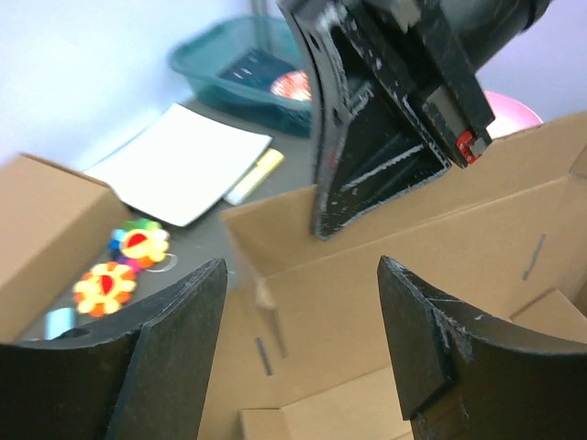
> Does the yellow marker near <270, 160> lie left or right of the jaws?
left
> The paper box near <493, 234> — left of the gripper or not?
no
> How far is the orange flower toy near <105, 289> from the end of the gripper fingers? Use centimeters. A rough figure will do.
approx. 35cm
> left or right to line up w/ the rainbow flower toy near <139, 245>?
left
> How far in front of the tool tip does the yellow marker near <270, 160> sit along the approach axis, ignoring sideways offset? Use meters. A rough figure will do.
approx. 0.34m
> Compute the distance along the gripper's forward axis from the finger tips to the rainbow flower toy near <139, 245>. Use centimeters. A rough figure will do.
approx. 18cm
